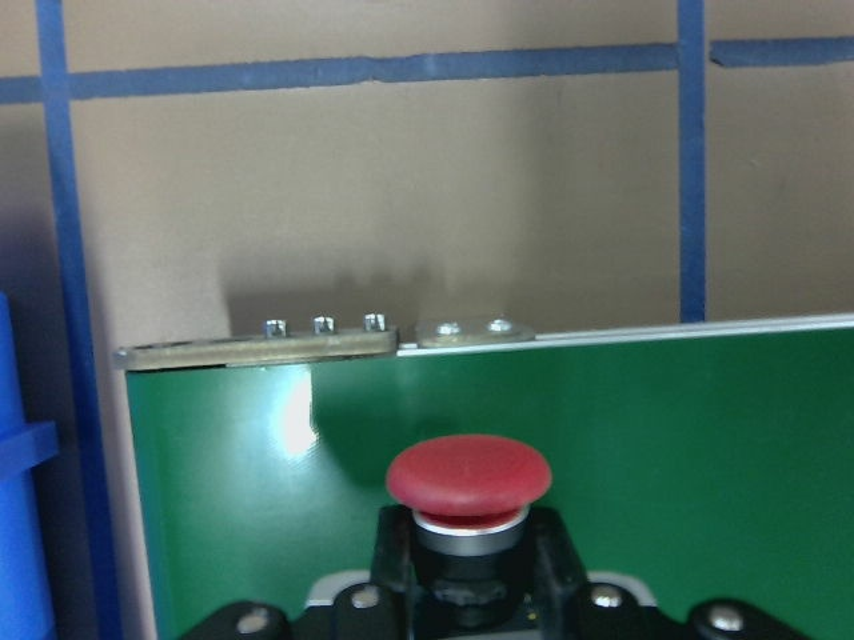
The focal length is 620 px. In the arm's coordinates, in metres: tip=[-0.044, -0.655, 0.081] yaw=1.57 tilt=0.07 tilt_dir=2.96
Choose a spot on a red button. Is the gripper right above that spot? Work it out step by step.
Red button: pixel (463, 480)
Going straight down, the gripper lands at: (478, 544)
Offset right in the image ~ -0.004 m
Offset up in the image ~ 0.021 m
Image right, in the arm's axes = (cos(yaw), sin(yaw)) = (cos(1.57), sin(1.57)) = (0.001, 1.000)
Image up, in the arm's axes = (-sin(yaw), cos(yaw)) = (-1.000, 0.001)
Move = offset right * image right + offset up * image up = -0.004 * (0.001, 1.000) + 0.021 * (-1.000, 0.001) = (-0.021, -0.004) m
Goal = tip + move = (-0.044, -0.655) + (-0.021, -0.004) = (-0.065, -0.659) m
Length of the move = sqrt((-0.021)**2 + (-0.004)**2) = 0.021 m
Lined up (within 0.02 m)? 0.021 >= 0.02, so no
